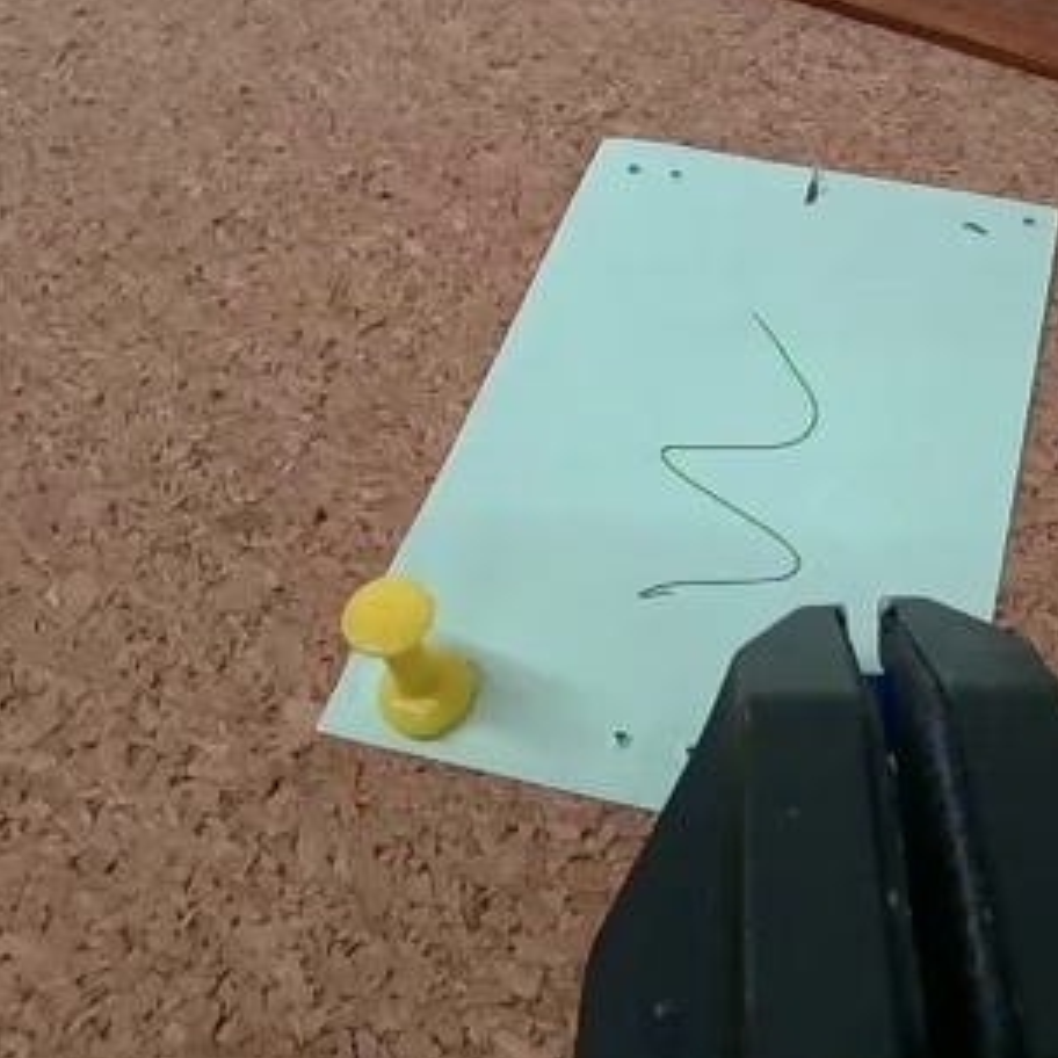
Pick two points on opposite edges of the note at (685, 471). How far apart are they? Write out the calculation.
Physical size: about 5.1 cm
Opposite edges: (463, 421), (1006, 544)
Size in pixels = sqrt((1006 - 463)^2 + (544 - 421)^2) = 557 px
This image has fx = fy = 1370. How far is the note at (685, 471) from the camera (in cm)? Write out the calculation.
Distance = focal length * physical size / size in pixels = 1370 * 5.1 / 557 = 12.5 cm
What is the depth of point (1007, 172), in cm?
14.8
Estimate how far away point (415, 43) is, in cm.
16.4
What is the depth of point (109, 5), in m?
0.17
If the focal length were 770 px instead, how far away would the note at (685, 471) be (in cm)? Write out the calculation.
Distance = focal length * physical size / size in pixels = 770 * 5.1 / 557 = 7.1 cm
